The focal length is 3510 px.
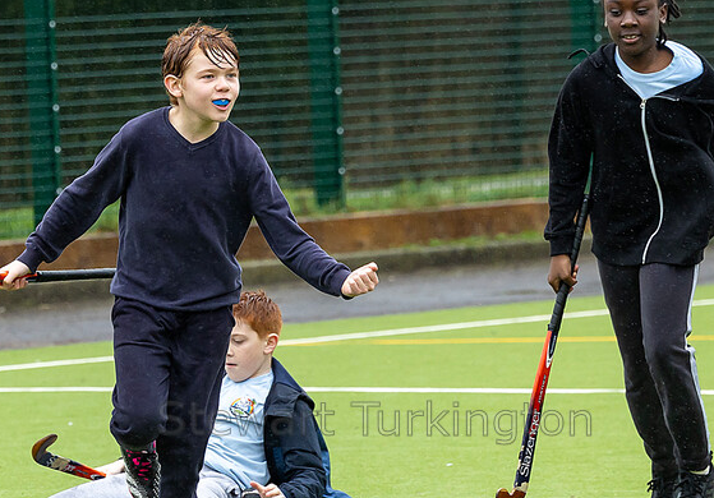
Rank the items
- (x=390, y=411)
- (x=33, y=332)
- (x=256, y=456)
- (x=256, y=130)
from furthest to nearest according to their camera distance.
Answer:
(x=256, y=130), (x=33, y=332), (x=390, y=411), (x=256, y=456)

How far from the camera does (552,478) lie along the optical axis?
13971 millimetres

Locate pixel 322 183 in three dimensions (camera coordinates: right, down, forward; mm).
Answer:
(-314, -599, 32011)

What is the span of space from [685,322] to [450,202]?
21694 millimetres

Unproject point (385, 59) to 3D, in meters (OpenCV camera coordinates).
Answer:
(0.26, -1.74, 32.30)

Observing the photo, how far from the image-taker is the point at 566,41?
1322 inches

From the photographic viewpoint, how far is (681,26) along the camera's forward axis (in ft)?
114

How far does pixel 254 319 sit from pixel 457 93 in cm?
2058

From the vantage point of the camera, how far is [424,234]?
107ft

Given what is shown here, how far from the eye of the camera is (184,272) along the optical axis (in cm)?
1021

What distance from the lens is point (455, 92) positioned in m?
33.1

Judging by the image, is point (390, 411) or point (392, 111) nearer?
point (390, 411)

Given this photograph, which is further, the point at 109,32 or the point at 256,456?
the point at 109,32

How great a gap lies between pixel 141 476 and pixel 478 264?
71.1 feet

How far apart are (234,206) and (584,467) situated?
4.24 metres

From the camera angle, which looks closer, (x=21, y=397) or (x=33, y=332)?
(x=21, y=397)

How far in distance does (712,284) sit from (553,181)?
16687mm

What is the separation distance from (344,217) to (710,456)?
2009cm

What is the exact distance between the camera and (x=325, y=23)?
31746 millimetres

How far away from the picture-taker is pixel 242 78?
3074 centimetres

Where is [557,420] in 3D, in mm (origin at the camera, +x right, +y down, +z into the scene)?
(943, 808, 16519)

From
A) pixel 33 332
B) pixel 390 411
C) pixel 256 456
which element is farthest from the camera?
pixel 33 332

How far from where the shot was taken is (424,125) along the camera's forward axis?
32888 millimetres
